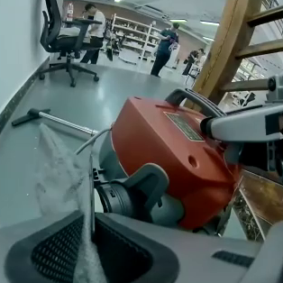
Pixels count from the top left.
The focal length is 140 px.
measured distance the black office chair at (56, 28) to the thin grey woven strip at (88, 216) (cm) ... 138.7
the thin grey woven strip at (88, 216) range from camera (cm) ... 9.1
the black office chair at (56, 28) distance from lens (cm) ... 79.9
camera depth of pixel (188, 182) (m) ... 0.133
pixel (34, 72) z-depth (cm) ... 98.0
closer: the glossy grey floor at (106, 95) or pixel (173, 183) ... pixel (173, 183)
